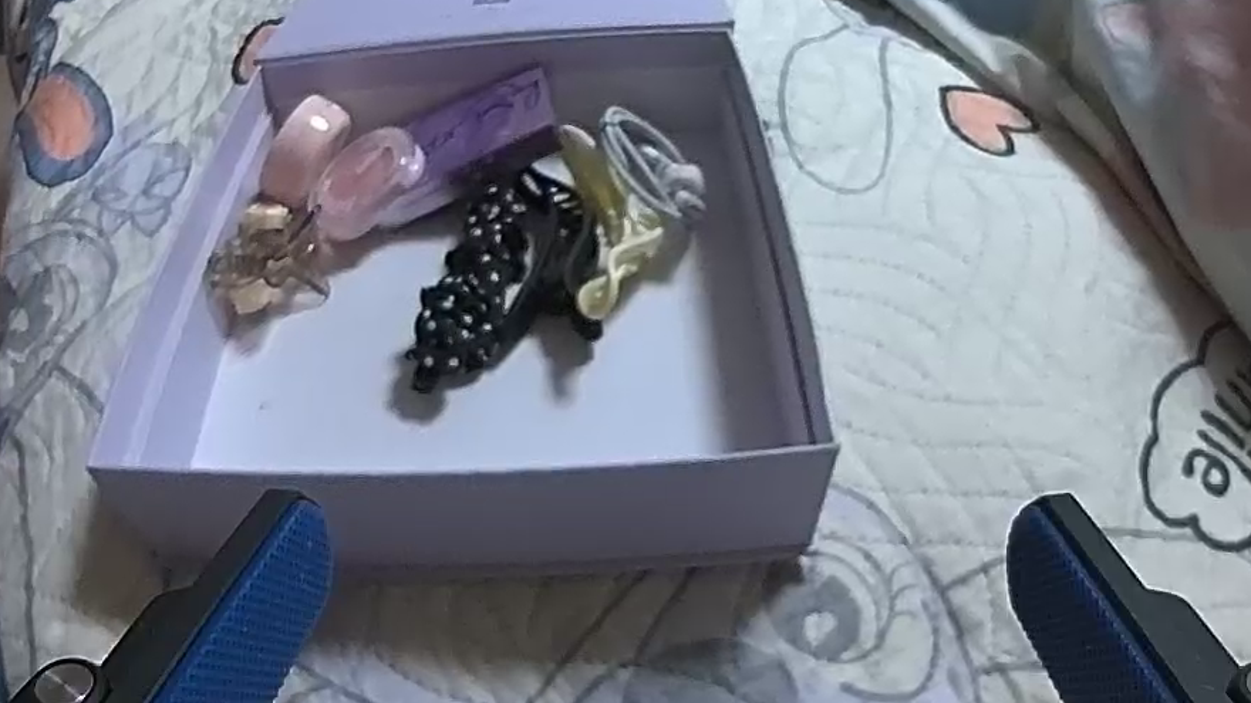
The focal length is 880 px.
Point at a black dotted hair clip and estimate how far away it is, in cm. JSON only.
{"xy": [526, 247], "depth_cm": 33.4}
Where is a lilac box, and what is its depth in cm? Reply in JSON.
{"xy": [209, 402], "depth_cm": 29.6}
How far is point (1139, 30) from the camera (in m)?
0.385
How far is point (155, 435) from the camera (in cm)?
25.4
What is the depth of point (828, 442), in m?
0.234
